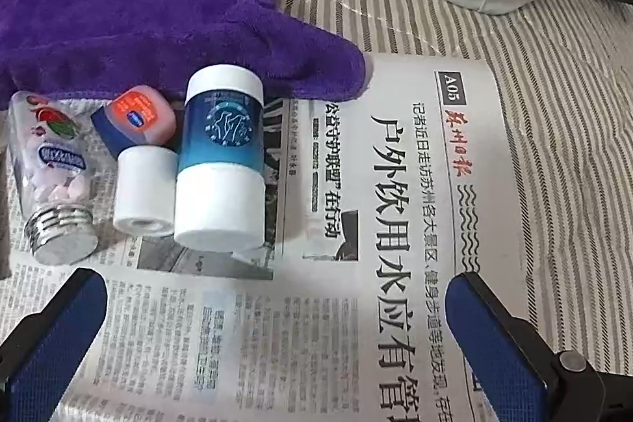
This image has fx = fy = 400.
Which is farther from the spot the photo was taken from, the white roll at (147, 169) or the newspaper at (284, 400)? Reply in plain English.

the white roll

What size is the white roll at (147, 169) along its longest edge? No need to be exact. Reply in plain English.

It measures roughly 39 millimeters.

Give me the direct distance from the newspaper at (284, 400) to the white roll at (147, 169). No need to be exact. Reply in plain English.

The distance is about 108 millimeters.

